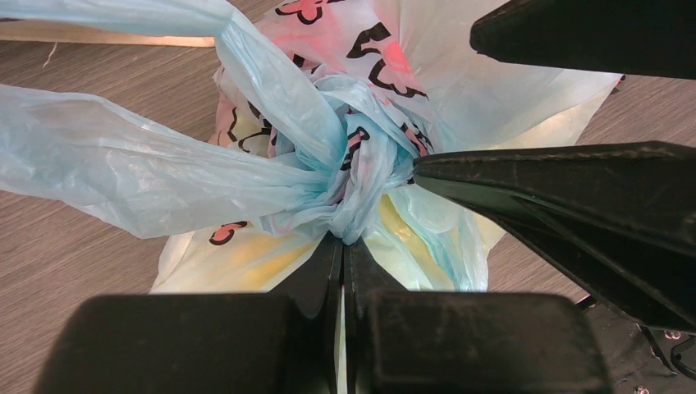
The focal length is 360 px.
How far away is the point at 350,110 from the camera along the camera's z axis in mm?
124

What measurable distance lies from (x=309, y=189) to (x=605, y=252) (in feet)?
0.286

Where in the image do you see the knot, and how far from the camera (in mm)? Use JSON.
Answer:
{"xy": [353, 172], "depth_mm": 118}

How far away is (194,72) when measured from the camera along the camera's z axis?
0.927ft

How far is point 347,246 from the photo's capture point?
0.124m

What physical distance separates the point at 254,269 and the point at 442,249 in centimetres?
9.5

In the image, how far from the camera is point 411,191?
0.166 m

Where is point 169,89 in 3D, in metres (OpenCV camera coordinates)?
(-0.142, -0.086, 0.279)

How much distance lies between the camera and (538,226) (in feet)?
0.336

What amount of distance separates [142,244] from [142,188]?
0.195 meters

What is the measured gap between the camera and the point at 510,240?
296 mm

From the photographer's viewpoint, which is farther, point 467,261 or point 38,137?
point 467,261

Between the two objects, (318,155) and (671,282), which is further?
(318,155)

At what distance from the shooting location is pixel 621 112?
0.316 meters

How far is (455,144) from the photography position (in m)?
0.152

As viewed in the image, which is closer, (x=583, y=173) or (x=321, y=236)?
(x=583, y=173)

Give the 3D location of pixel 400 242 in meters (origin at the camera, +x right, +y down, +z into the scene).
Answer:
(0.026, 0.022, 0.175)

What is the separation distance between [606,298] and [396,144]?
7.9 cm
